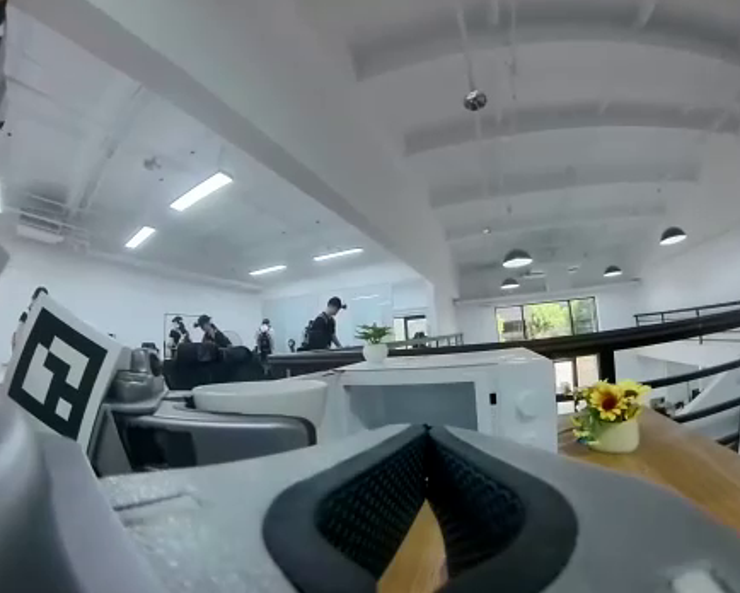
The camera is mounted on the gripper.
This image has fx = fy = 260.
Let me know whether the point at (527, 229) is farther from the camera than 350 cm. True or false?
True.
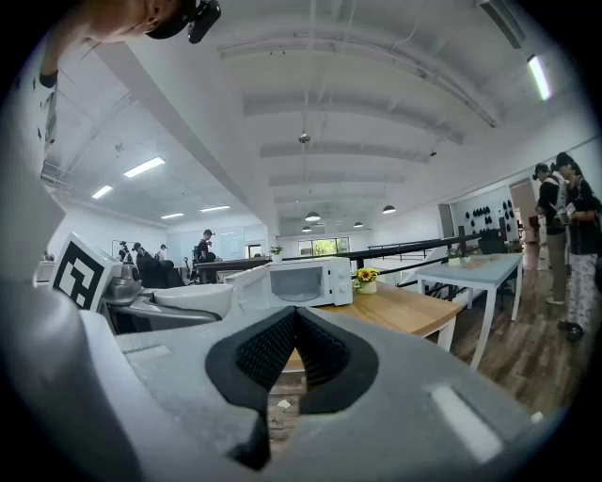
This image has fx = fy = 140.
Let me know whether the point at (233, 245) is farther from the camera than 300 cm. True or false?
True.
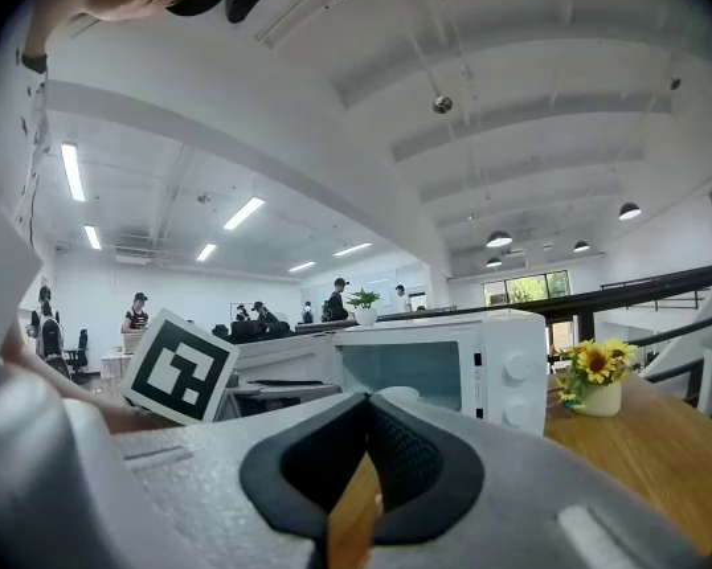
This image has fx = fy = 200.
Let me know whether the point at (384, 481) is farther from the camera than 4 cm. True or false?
True.
